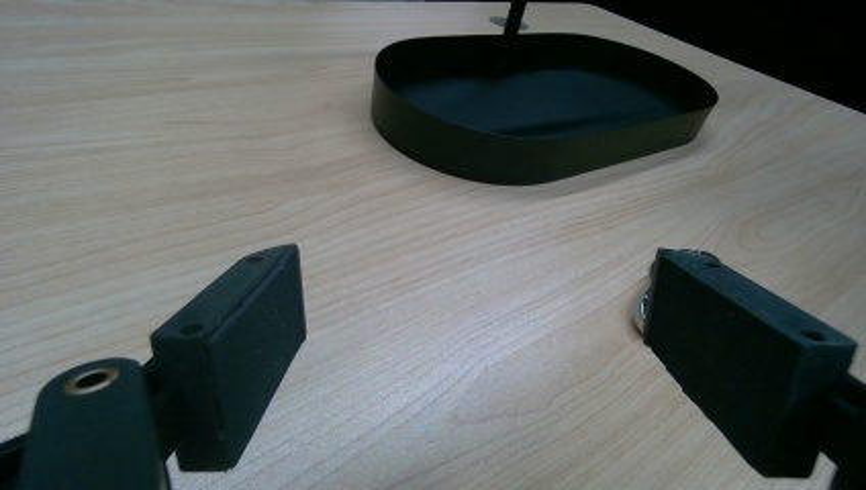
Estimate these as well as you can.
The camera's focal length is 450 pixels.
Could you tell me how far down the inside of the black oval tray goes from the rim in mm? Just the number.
29
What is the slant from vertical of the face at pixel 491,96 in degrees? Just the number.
88
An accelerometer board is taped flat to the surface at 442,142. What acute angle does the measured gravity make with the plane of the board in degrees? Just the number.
2
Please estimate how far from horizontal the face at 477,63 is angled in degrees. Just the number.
79
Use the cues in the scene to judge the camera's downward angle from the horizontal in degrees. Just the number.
41
